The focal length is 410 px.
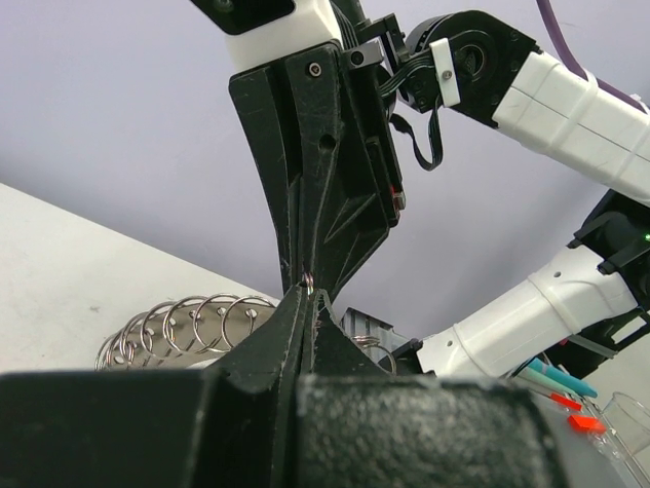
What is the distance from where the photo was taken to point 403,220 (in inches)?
26.44

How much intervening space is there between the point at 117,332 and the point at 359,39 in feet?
1.394

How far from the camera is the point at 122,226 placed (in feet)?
2.324

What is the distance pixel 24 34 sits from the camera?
0.599 meters

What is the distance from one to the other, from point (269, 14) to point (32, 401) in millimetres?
202

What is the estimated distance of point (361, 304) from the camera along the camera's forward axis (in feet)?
2.436

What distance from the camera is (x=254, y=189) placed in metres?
0.671

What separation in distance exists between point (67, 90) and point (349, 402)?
2.507 feet

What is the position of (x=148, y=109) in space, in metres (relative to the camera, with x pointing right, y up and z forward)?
(-0.277, 0.211, 0.631)

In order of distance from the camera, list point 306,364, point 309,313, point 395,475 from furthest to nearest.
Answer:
point 309,313, point 306,364, point 395,475

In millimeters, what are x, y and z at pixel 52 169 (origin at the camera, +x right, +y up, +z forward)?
(-462, 127, 677)

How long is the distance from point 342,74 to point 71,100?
0.626 meters

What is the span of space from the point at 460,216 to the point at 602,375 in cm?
131.9

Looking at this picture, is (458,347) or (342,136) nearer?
(342,136)

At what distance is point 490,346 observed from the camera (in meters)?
0.388

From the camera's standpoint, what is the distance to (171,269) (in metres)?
0.630

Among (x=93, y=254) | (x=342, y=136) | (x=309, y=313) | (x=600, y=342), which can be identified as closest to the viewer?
(x=309, y=313)

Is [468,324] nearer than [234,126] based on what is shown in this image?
Yes

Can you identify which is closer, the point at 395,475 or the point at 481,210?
the point at 395,475

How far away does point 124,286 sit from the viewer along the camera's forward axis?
1.814 ft

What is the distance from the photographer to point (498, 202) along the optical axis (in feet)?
2.130

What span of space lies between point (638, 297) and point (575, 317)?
0.168 feet

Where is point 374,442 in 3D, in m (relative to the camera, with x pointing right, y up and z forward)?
(0.004, -0.015, 0.030)
